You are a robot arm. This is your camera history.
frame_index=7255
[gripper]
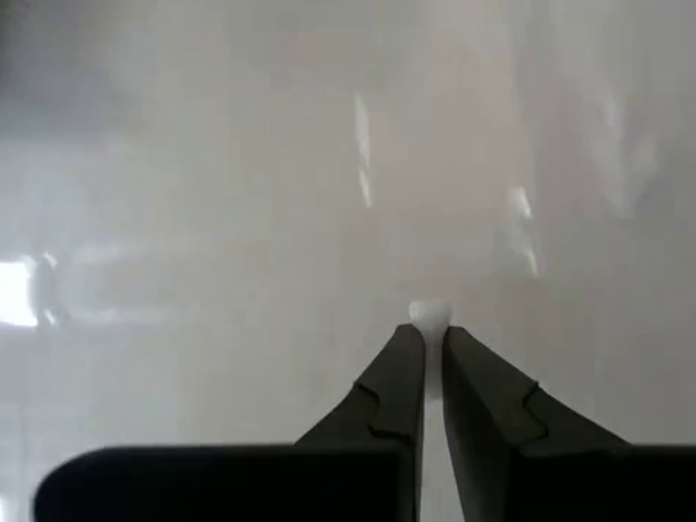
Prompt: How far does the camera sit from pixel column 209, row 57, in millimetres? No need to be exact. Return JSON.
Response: {"estimate_mm": 204}

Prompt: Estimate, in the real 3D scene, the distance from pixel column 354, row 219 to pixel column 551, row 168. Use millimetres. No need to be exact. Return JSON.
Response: {"estimate_mm": 74}

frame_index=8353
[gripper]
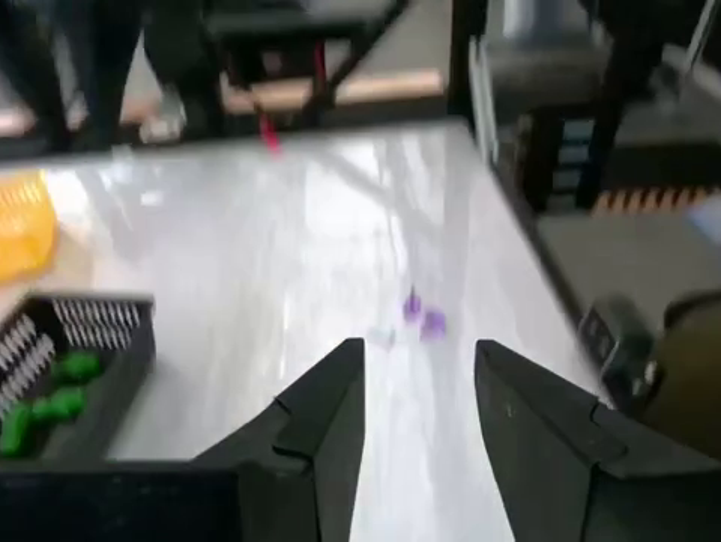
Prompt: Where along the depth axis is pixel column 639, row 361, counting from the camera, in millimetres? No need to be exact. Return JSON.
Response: {"estimate_mm": 324}

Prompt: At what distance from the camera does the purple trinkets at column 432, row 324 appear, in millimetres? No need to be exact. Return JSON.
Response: {"estimate_mm": 416}

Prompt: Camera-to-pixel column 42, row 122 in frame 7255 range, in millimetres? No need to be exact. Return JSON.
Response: {"estimate_mm": 227}

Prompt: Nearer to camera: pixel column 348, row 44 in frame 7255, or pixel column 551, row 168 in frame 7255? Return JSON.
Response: {"estimate": "pixel column 551, row 168 in frame 7255"}

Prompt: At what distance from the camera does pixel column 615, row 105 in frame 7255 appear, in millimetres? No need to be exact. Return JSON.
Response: {"estimate_mm": 155}

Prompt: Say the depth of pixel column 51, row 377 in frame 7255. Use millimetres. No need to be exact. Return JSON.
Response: {"estimate_mm": 214}

